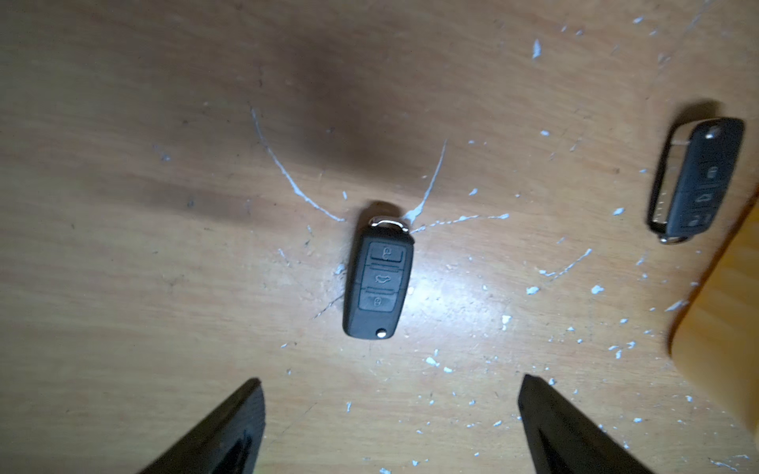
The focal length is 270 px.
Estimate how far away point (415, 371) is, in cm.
19.1
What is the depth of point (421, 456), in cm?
22.3
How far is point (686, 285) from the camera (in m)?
0.20
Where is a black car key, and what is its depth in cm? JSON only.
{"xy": [380, 265], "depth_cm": 14.2}
